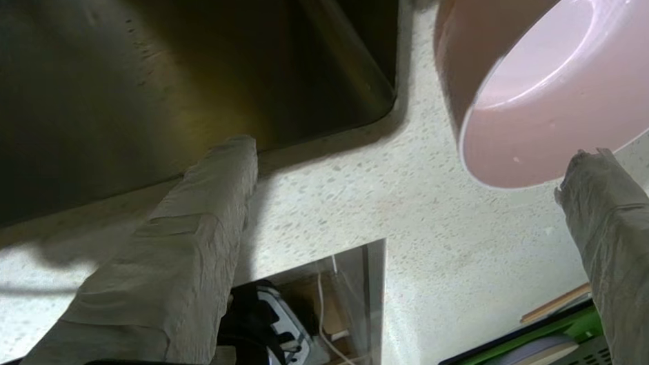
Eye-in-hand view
The pink bowl at (587, 56) sits 21.0cm from the camera.
A string stretched from the speckled counter at (354, 214) to the pink bowl at (587, 56) would measure 15.3cm.
The distance between the camera and the speckled counter at (354, 214) comes out to 27.3cm.
The depth of point (432, 151) is 24.7cm.
Relative to the camera, point (5, 313) sits at a depth of 24.0cm.
From the lens, point (398, 90) is about 21.3cm away.
